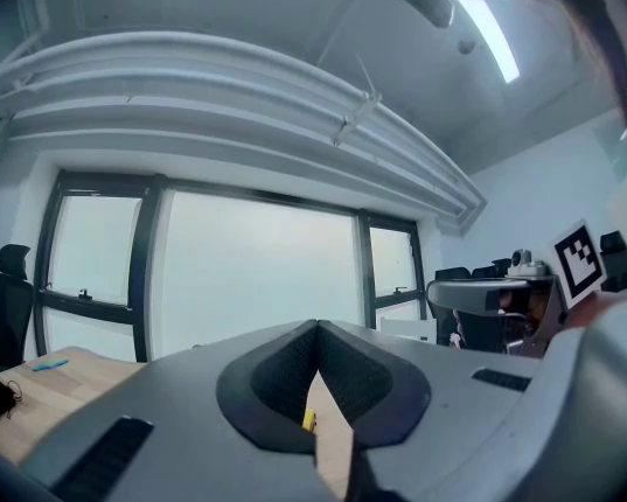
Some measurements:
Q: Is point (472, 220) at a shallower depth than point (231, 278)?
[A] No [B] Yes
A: [A] No
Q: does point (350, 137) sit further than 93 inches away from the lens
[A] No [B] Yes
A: [A] No
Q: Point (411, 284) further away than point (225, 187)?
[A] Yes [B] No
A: [A] Yes
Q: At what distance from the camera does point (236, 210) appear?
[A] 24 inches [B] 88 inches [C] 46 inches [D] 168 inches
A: [C] 46 inches
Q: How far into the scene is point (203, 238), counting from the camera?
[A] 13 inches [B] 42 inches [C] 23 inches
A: [B] 42 inches
